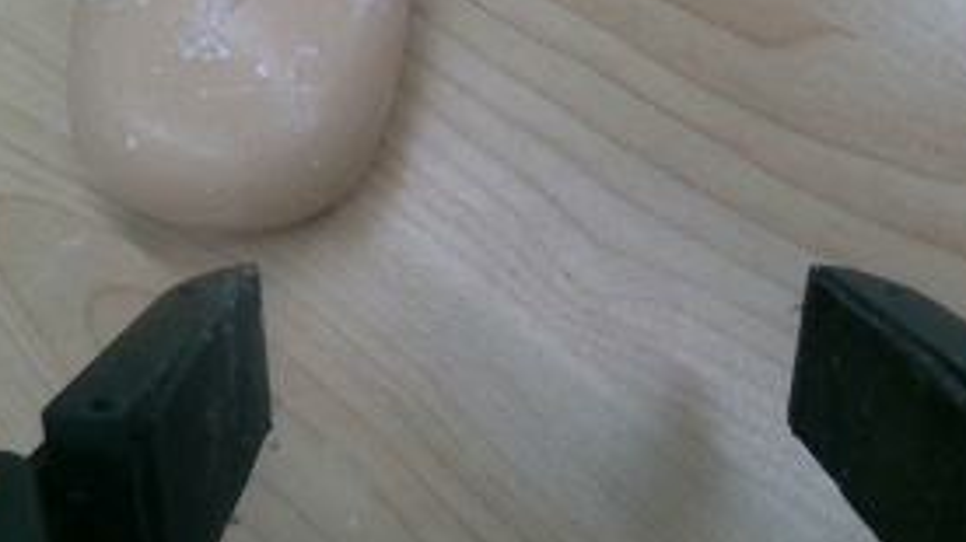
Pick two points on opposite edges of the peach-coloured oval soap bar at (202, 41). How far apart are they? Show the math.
True size ~ 5.4 cm
Edges: (71, 41), (400, 41)
Size in pixels = 400 - 71 = 329 px
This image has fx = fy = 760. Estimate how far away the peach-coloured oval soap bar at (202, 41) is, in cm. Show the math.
Depth = focal length * true size / size in pixels = 760 * 5.4 / 329 = 12.5 cm
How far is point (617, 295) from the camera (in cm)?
13.4
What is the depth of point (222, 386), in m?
0.082
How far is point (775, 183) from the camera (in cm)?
14.0
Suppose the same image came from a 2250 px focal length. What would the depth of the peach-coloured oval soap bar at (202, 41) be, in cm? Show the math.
Depth = focal length * true size / size in pixels = 2250 * 5.4 / 329 = 36.9 cm
